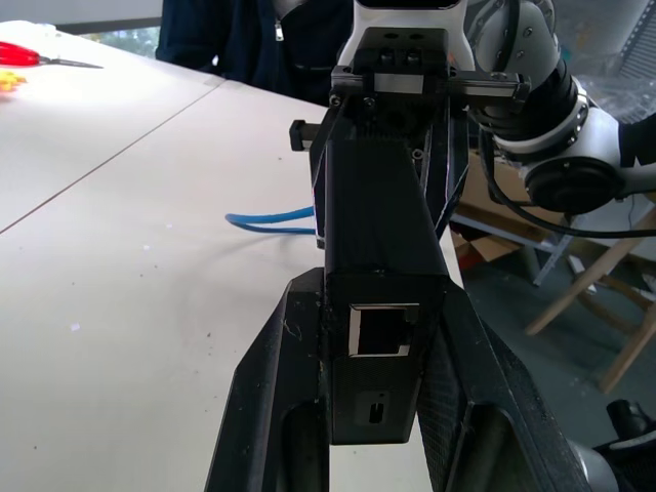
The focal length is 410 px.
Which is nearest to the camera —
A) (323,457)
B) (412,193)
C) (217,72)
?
(323,457)

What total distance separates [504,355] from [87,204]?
37.8 cm

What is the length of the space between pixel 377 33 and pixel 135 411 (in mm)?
223

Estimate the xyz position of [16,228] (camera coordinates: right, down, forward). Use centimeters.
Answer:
(-24.2, -1.5, 31.1)

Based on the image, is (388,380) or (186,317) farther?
(186,317)

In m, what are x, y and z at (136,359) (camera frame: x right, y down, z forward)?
(-0.117, 0.068, 0.246)

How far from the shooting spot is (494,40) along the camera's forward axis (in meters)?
0.233

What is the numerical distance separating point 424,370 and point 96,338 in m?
0.238

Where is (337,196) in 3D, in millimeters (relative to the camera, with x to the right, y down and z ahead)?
(2, -12, 92)

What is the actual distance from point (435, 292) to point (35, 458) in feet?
0.722

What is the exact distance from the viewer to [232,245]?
0.353 m

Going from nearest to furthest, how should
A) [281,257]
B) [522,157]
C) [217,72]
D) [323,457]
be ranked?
[323,457] → [522,157] → [281,257] → [217,72]

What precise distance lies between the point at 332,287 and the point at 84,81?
2.168 ft

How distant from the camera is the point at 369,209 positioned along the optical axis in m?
0.088

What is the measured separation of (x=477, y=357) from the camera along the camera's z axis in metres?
0.066

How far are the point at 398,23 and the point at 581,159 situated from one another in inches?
7.77

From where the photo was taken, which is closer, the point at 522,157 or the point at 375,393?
the point at 375,393

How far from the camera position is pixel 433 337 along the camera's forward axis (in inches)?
3.03

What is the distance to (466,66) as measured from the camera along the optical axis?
0.556 feet

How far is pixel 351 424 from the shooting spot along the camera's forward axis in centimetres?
8.9

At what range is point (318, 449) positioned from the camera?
0.062 metres

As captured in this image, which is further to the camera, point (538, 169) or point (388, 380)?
point (538, 169)

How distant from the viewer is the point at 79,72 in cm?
59.9
